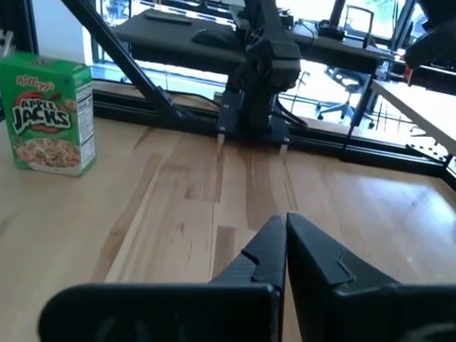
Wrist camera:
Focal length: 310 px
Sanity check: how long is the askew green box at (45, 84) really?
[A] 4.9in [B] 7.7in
A
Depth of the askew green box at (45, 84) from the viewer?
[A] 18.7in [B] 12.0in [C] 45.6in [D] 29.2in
B
